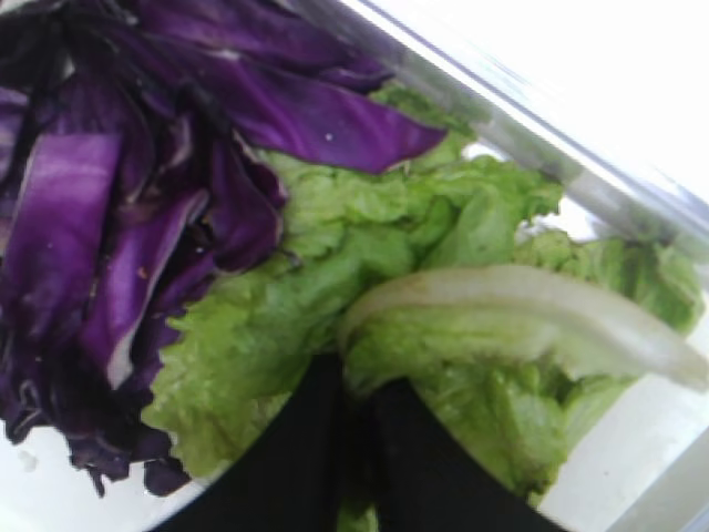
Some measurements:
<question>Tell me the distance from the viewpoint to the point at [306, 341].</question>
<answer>11.6 cm</answer>
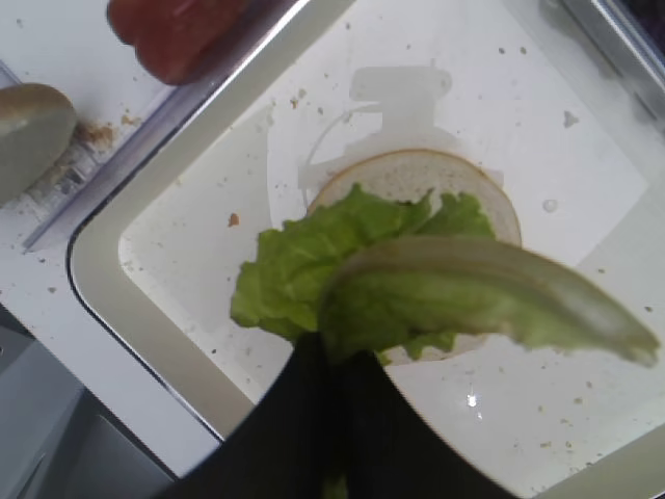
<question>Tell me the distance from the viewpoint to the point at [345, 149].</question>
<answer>22.1 cm</answer>
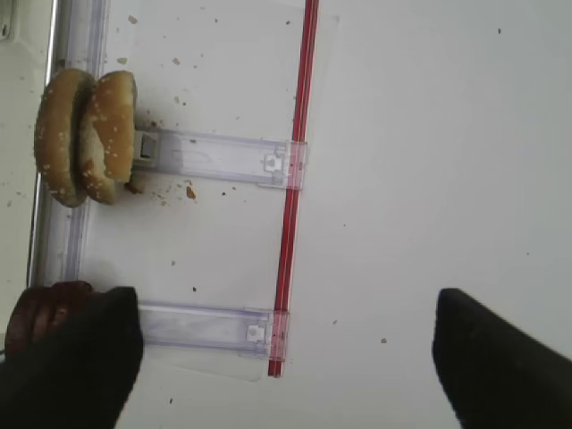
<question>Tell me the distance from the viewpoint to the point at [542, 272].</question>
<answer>36.1 cm</answer>
